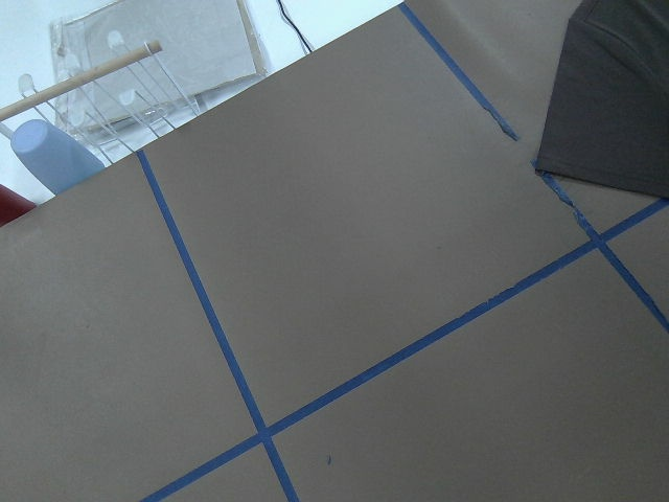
In camera coordinates, pixel (358, 412) has a depth of 0.496 m.
The camera's distance to pixel (82, 439) comes out to 0.533 m.
Pixel (655, 81) is at a depth of 0.557 m.
Along the camera's viewing axis, pixel (97, 221) is 0.620 m out.
Along the camera's viewing axis, pixel (262, 400) is 0.516 m out.
